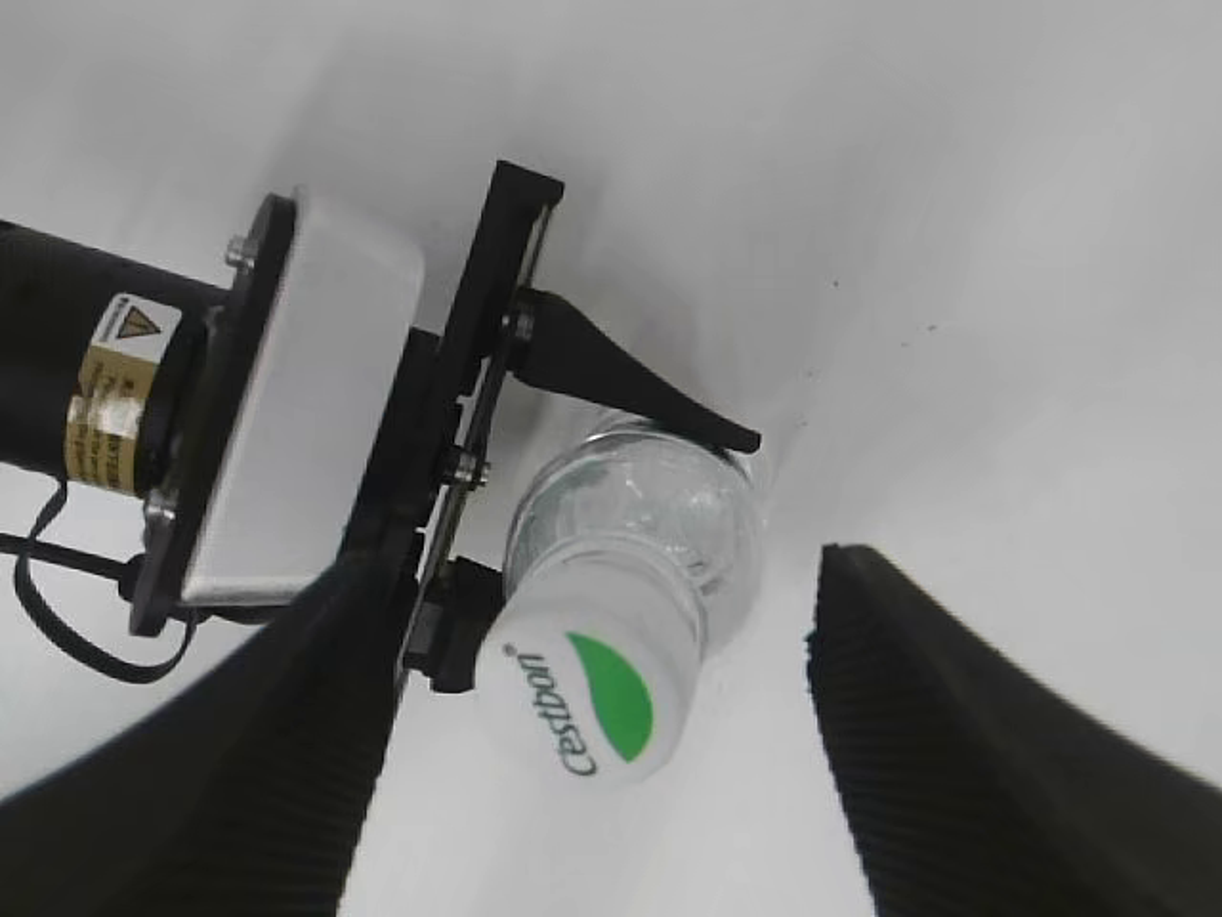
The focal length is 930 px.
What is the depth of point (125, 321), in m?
0.213
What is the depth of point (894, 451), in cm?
30.9
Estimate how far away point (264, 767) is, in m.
0.080
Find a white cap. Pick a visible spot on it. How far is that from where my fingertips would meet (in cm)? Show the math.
Where the fingertips would meet: pixel (606, 620), depth ≈ 12.1 cm
White cap: pixel (587, 663), depth ≈ 13.2 cm
Forward = object depth - fingertip depth = 13.2 - 12.1 = 1.1 cm
Right of the fingertips ≈ -0.3 cm
Down from the fingertips ≈ 0.8 cm
Distance = sqrt(forward^2 + right^2 + down^2) = sqrt(1.1^2 + (-0.3)^2 + 0.8^2) = 1.4 cm
